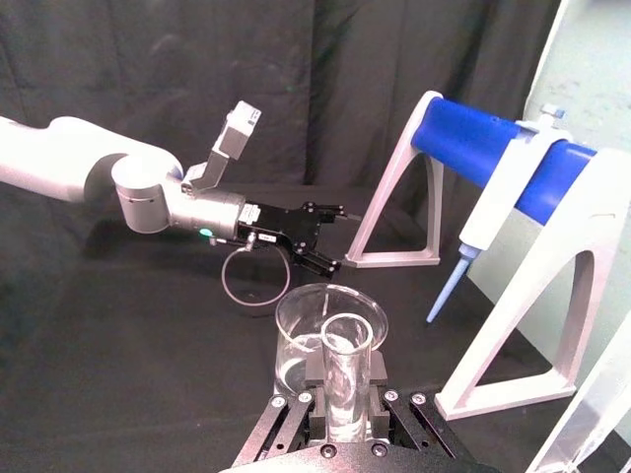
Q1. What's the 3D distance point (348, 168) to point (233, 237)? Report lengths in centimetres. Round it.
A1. Approximately 54 centimeters

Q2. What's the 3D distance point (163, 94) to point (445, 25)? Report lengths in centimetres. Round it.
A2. Approximately 61 centimeters

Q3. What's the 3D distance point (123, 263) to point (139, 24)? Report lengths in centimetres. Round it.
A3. Approximately 48 centimeters

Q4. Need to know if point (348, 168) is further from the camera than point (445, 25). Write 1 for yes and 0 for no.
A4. 1

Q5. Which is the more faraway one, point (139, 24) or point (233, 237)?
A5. Point (139, 24)

